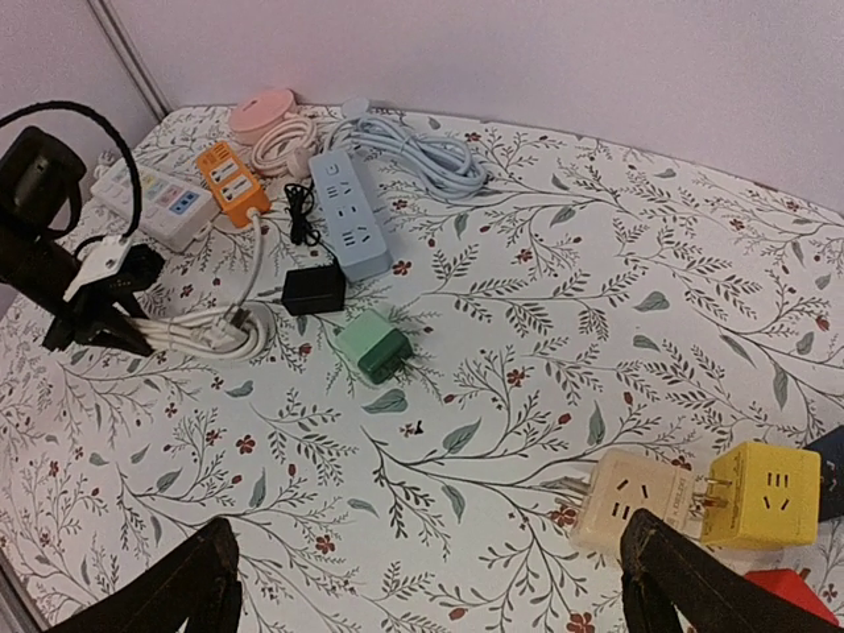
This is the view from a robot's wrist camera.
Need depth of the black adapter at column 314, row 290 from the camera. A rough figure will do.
0.37 m
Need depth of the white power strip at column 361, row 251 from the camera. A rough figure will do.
0.38 m
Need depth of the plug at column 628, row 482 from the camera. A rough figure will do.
0.22 m
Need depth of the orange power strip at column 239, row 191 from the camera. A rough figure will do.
0.46 m
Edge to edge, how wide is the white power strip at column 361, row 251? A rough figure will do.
0.04 m
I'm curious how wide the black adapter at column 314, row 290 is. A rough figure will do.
0.05 m
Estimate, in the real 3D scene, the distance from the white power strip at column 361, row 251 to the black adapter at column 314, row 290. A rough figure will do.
0.05 m
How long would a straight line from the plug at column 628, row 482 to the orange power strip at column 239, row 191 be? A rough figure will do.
0.46 m
